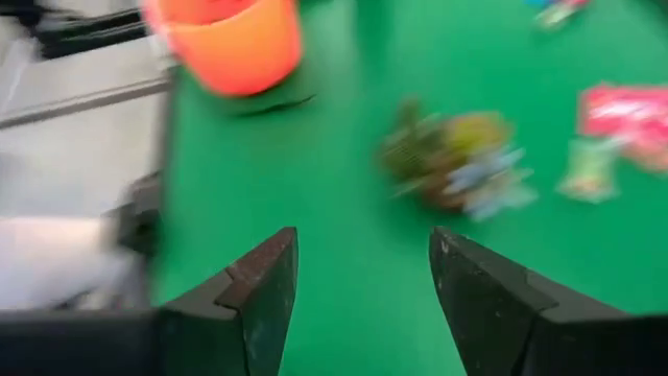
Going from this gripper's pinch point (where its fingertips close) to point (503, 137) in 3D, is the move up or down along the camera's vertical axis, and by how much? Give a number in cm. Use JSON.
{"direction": "up", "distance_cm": 6.4}

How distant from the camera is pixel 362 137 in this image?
43.3cm

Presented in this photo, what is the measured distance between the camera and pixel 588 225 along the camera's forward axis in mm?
337

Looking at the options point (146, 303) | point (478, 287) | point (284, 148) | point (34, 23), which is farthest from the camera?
point (34, 23)

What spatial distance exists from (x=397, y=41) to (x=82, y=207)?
5.563ft

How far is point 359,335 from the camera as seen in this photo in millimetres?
322

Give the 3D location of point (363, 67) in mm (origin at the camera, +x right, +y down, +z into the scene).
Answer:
(45, -172, 494)

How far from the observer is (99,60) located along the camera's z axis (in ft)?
7.188

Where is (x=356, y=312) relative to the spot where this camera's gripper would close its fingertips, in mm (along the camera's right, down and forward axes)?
(13, 106, 223)

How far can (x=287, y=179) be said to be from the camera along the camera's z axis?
421mm

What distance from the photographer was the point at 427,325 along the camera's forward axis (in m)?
0.316

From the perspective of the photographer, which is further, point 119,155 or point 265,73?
point 119,155

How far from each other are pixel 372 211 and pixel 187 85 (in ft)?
1.213

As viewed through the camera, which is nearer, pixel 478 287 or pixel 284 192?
pixel 478 287

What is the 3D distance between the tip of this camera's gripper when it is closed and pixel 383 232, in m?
0.264

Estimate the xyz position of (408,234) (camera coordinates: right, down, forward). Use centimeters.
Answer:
(8.1, 5.2, 36.2)

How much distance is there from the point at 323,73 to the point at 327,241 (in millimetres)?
260

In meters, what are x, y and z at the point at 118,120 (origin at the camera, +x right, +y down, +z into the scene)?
(-1.182, -0.359, 1.860)

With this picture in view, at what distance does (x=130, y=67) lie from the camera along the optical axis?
210.6cm

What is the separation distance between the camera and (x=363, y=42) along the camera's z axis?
0.520 m

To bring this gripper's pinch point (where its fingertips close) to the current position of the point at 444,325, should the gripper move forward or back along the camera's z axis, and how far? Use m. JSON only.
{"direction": "forward", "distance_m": 0.205}

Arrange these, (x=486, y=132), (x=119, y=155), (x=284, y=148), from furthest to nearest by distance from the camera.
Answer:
(x=119, y=155), (x=284, y=148), (x=486, y=132)

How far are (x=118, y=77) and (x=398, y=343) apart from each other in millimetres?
2369

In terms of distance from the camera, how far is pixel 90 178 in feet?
5.484

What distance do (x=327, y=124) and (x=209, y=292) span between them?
0.401 m

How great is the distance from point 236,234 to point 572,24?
53.4 cm

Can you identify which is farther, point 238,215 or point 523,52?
point 523,52
